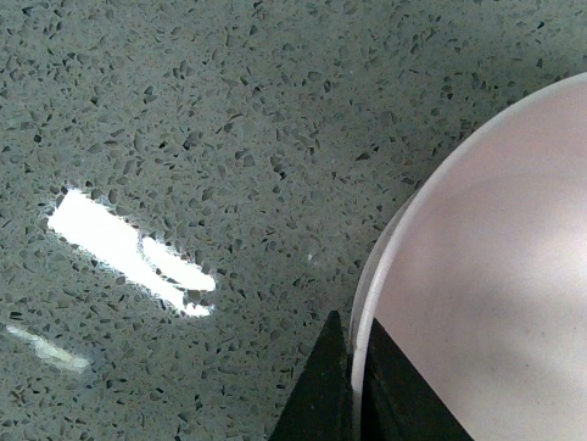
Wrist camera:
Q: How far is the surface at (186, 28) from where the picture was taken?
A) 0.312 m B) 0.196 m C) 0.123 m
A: C
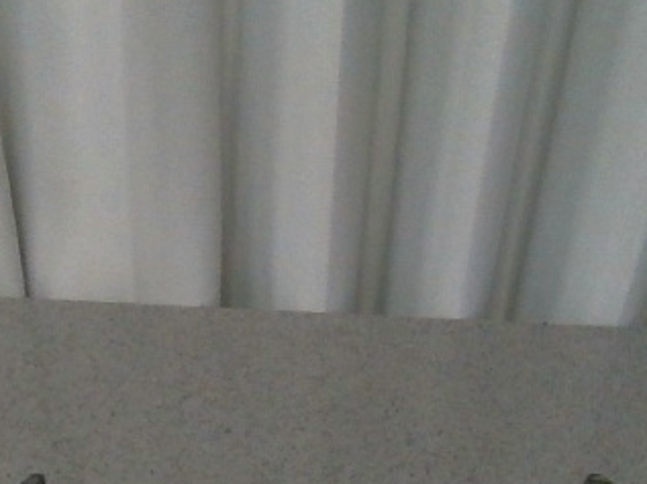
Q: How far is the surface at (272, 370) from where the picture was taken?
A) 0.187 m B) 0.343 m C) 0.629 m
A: C
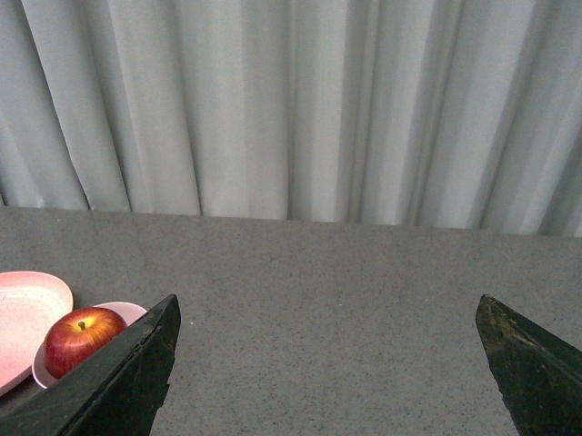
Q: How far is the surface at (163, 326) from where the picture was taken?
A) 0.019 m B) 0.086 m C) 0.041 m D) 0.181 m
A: B
